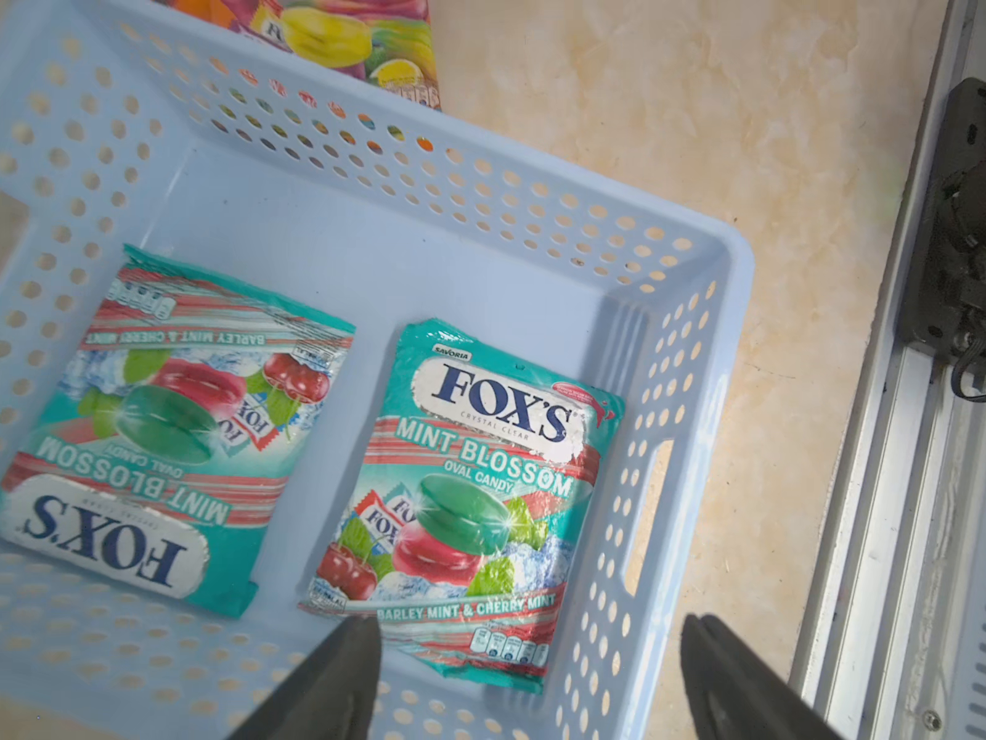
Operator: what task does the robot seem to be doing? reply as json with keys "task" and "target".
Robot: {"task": "picking up or placing candy packets at a basket", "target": "candy packets"}
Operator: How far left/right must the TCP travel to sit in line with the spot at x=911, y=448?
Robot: 25.3 centimetres to the right.
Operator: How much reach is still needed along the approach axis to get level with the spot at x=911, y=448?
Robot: 16.0 centimetres.
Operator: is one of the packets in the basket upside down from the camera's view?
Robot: yes, the one on the left is upside down.
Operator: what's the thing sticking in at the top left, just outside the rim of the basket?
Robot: it's a colorful packet with pictures of fruit and candy on it.
